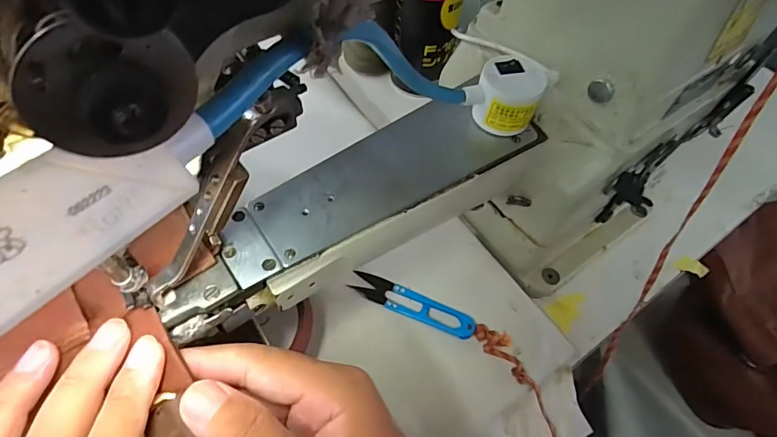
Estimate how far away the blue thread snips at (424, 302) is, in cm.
34.1
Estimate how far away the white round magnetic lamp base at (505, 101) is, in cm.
25.8
